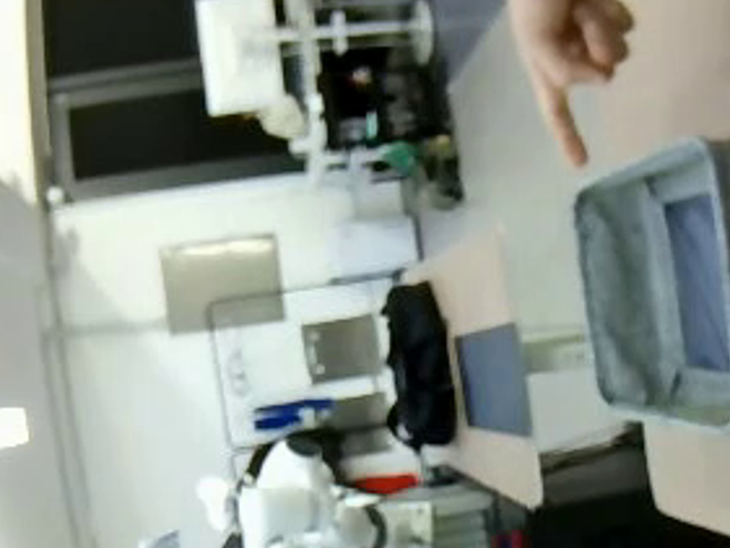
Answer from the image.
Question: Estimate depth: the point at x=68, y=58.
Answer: approximately 252.3in

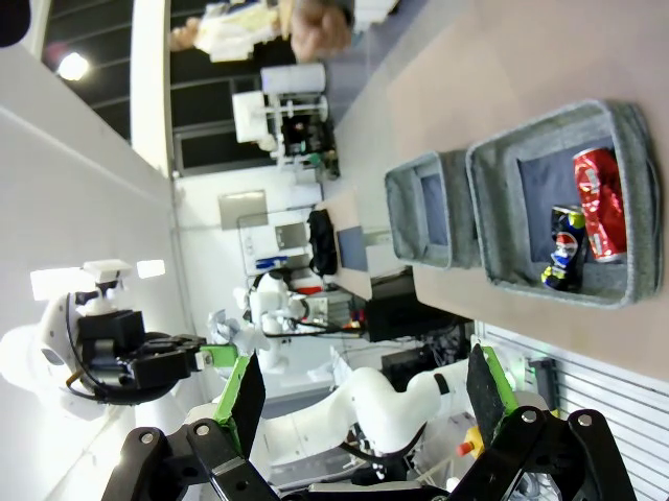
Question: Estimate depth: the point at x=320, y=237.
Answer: approximately 99.4in

